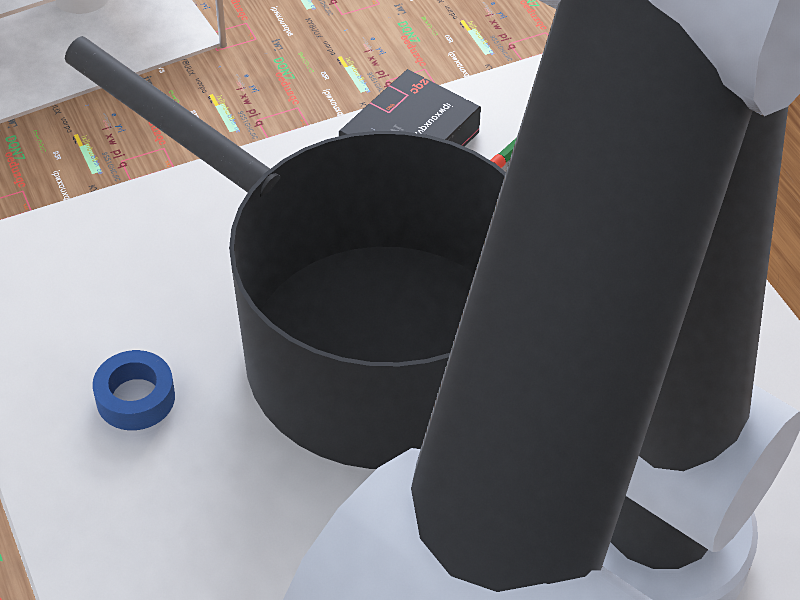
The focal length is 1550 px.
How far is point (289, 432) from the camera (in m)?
1.019
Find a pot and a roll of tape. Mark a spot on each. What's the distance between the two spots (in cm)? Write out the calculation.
Pot: pixel (339, 269), depth ≈ 111.5 cm
Roll of tape: pixel (140, 408), depth ≈ 101.5 cm
Gap in the image plane ≈ 15.7 cm
Depth gap = 111.5 - 101.5 = 10.0 cm
Distance = sqrt(gap in the image plane^2 + depth gap^2) = sqrt(15.7^2 + 10.0^2) = 18.6 cm
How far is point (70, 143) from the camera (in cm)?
219.2
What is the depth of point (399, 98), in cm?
119.3
